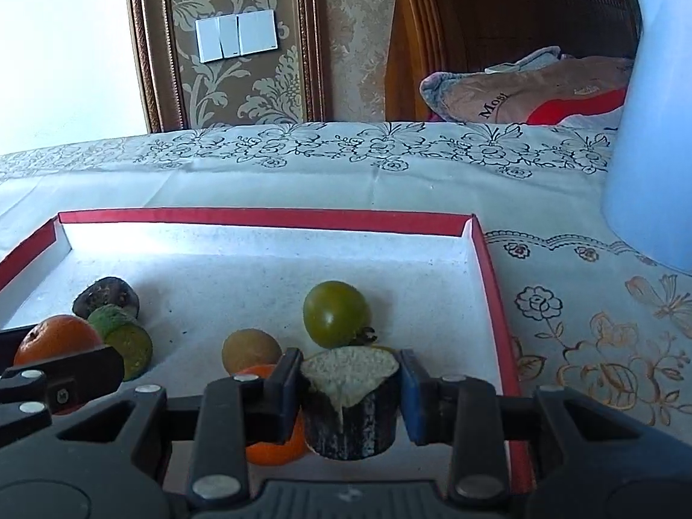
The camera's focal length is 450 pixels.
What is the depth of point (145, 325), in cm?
24.6
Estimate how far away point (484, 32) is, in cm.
115.8
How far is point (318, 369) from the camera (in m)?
0.124
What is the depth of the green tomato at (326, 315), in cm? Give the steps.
Real size: about 3.3 cm
Edges: (303, 320), (369, 308)
Apparent size = sqrt((369 - 303)^2 + (320 - 308)^2) = 67 px
Depth = focal length * real size / apparent size = 450 * 3.3 / 67 = 22.2 cm
